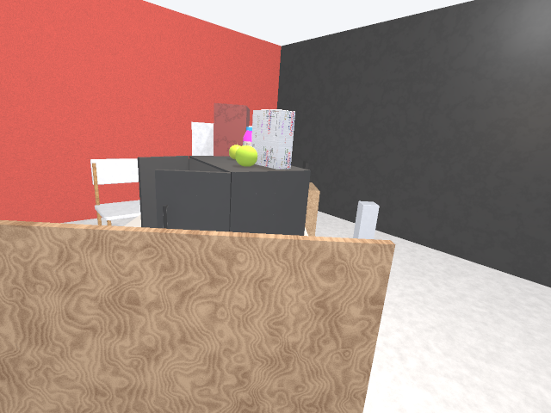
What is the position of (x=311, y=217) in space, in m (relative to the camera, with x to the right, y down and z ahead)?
(0.336, 0.101, 2.678)

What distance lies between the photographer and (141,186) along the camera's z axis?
3.519 feet

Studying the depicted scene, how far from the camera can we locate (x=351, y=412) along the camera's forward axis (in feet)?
1.951

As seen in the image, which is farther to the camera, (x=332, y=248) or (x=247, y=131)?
(x=247, y=131)

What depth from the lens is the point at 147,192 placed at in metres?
1.097

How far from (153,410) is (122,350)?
0.504 feet

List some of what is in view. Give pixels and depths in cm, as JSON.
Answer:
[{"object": "box", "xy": [273, 138], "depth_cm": 98.8}]

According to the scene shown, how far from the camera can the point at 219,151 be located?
2.114 m

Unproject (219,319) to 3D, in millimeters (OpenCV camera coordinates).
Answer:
(-104, 208, 523)

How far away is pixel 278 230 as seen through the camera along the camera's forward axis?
1.017m

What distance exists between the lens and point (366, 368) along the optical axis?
1.856 ft

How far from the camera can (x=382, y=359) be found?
5.209 feet

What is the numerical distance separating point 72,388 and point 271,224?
650mm

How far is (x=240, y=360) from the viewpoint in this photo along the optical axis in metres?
0.550

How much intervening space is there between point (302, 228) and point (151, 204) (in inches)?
23.57

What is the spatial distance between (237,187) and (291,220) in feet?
0.855

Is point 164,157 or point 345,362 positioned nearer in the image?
point 345,362

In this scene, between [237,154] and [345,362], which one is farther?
[237,154]
